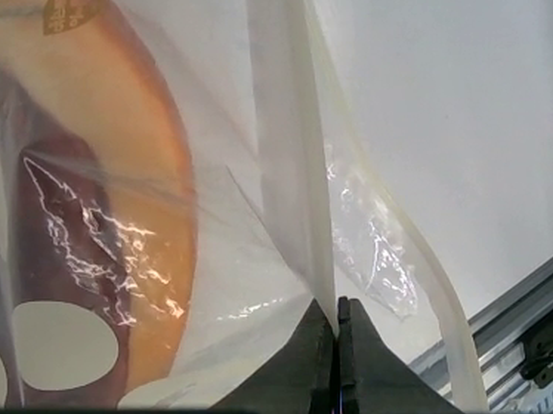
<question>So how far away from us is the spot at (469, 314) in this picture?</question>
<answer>Roughly 45.5 cm</answer>
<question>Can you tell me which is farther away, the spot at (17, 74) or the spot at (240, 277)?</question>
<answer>The spot at (240, 277)</answer>
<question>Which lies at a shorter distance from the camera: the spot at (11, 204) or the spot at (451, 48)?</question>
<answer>The spot at (11, 204)</answer>
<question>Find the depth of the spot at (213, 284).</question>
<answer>Roughly 35.4 cm</answer>
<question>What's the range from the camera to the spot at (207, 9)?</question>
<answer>Roughly 31.9 cm</answer>
